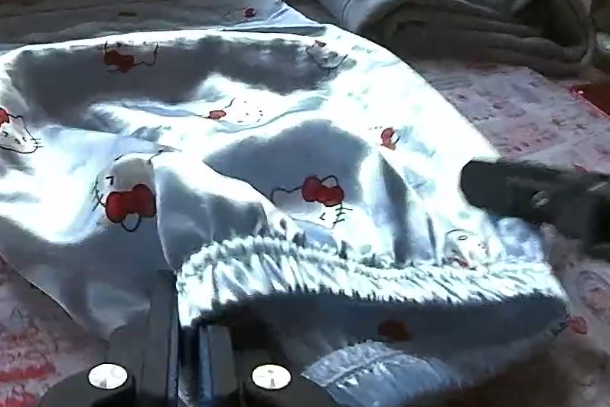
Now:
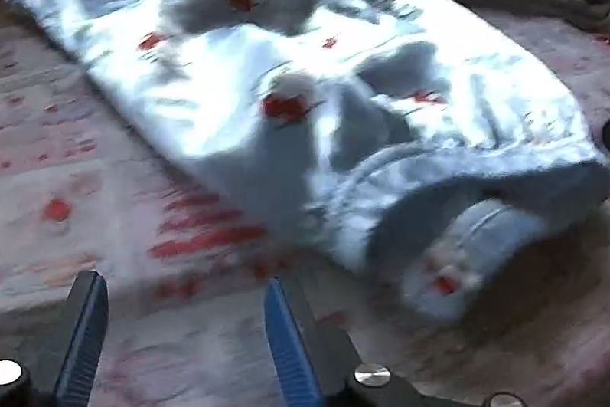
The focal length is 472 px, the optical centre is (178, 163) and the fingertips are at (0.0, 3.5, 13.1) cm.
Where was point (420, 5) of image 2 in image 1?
[342, 65]
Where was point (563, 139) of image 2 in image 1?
[501, 263]
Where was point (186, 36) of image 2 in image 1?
[40, 109]
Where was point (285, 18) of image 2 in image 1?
[172, 81]
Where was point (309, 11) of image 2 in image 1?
[204, 72]
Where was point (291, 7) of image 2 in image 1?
[182, 66]
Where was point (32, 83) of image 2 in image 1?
out of view
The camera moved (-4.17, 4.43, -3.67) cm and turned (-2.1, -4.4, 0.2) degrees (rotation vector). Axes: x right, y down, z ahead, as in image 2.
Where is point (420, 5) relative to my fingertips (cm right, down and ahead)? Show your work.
Same point in image 1: (342, 65)
Lens distortion: too large to triangulate
Depth by eye ≈ 27.8 cm
Right of the camera ≈ 16.4 cm
Down from the camera ≈ -10.7 cm
From the fingertips = (right, down, depth) − fingertips = (16.4, -10.7, 27.8) − (0.0, 3.5, 13.1) = (16.4, -14.2, 14.7) cm
Between the fingers? no
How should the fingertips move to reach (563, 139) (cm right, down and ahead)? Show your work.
Same point in image 1: (501, 263)
Lens distortion: too large to triangulate
Depth by eye ≈ 13.6 cm
Right of the camera ≈ 14.8 cm
Down from the camera ≈ -0.9 cm
From the fingertips = (right, down, depth) − fingertips = (14.8, -0.9, 13.6) − (0.0, 3.5, 13.1) = (14.8, -4.4, 0.5) cm
Between the fingers? no
